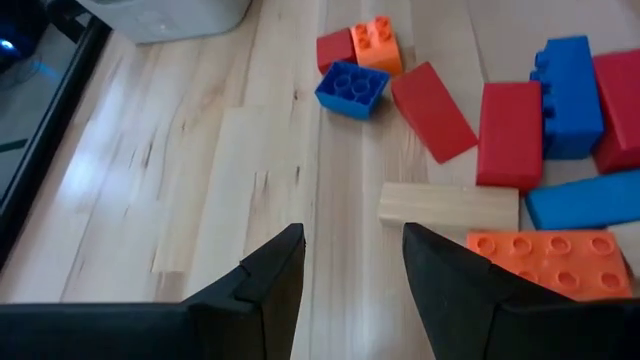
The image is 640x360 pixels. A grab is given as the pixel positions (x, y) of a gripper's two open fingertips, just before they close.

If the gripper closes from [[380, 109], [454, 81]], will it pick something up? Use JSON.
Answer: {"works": false, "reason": "blocked"}

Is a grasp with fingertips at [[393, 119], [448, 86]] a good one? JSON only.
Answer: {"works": true}

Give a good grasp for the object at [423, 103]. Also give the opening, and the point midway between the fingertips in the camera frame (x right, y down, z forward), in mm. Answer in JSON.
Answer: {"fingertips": [[392, 131], [464, 92]], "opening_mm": 55, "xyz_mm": [73, -49, 224]}

